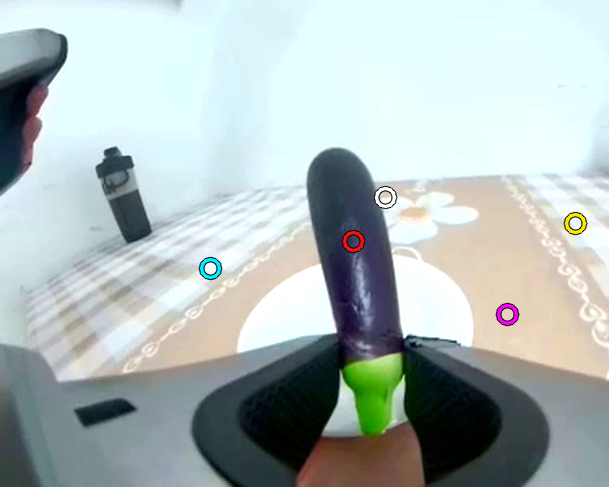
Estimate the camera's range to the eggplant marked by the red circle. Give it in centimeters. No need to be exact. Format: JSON {"result_cm": 11}
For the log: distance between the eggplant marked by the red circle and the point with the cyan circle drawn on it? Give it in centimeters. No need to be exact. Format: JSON {"result_cm": 27}
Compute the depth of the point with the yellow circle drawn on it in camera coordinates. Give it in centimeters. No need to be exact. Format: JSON {"result_cm": 17}
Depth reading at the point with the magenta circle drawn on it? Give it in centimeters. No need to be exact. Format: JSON {"result_cm": 13}
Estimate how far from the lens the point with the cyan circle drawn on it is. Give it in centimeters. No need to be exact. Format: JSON {"result_cm": 33}
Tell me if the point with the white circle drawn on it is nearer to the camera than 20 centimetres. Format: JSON {"result": false}
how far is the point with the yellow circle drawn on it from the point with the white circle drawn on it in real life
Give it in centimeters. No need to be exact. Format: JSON {"result_cm": 30}
